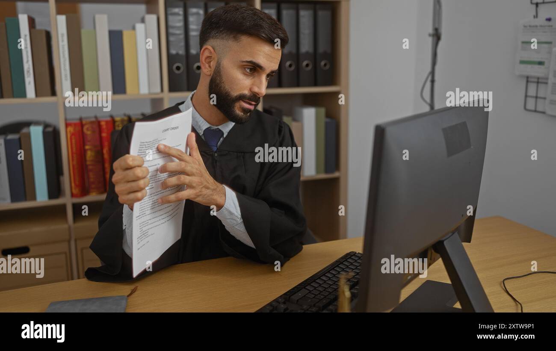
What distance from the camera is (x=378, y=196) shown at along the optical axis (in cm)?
83

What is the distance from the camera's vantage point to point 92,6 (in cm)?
253

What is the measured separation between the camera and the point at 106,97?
227cm

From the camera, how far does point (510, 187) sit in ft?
7.72

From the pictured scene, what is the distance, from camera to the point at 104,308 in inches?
44.3

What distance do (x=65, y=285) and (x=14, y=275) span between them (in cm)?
121

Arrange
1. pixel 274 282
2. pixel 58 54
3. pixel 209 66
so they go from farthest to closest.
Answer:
pixel 58 54 > pixel 209 66 > pixel 274 282

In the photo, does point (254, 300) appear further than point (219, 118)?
No

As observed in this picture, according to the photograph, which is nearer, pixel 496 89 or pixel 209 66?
pixel 209 66

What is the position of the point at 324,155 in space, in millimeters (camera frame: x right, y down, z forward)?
(263, -110, 2752)

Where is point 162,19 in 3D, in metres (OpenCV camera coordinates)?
(-0.54, -0.73, 2.30)

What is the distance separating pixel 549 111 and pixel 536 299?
115 centimetres

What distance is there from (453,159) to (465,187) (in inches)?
4.5

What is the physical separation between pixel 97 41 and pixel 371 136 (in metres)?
1.74

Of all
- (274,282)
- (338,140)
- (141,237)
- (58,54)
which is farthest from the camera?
(338,140)

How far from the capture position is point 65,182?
228cm

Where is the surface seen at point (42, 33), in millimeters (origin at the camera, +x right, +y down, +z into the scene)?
(-1048, -633, 2178)

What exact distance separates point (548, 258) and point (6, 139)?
7.25 feet

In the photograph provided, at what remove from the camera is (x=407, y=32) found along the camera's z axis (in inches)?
121

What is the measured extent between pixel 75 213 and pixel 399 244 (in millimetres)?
2025

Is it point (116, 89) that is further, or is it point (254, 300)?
point (116, 89)

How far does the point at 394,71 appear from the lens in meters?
3.12

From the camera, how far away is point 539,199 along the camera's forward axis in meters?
2.19
